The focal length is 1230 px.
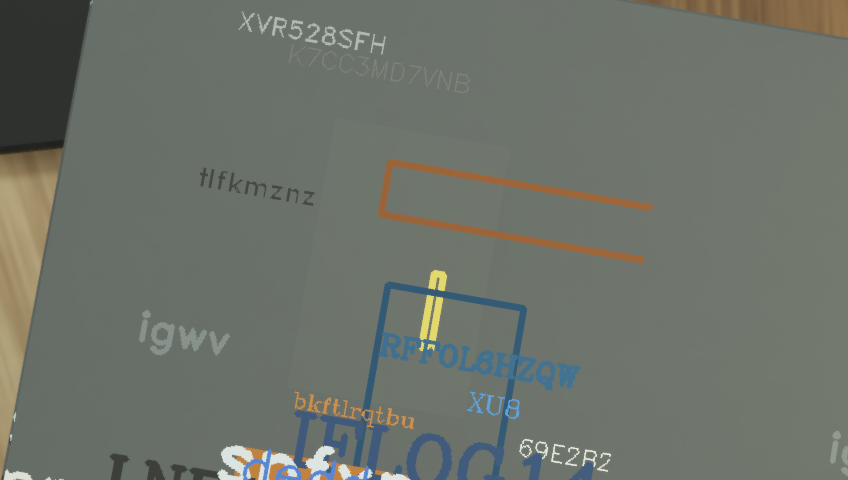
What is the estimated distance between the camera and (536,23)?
27.3 centimetres

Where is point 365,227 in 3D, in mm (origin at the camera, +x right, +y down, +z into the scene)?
(-13, -3, 271)

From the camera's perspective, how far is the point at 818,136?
27.2cm

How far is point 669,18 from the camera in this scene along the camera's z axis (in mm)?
273

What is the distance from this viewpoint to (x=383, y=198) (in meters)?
0.27

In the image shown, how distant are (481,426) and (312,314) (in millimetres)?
45

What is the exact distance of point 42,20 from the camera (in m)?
0.36

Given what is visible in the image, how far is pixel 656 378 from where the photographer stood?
0.885ft

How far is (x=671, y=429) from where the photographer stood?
269 mm

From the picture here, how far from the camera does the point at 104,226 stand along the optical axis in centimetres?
27.1

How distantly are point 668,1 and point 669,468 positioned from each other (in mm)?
159

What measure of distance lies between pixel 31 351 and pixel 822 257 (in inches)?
6.90

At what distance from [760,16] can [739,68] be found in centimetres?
10.6

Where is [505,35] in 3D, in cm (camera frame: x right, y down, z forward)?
(1.8, -4.5, 27.3)

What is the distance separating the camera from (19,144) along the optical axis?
1.178 feet

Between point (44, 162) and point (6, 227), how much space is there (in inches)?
0.88

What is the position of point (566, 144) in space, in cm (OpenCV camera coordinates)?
(3.2, -2.1, 27.2)

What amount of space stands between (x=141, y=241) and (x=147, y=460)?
0.05 metres
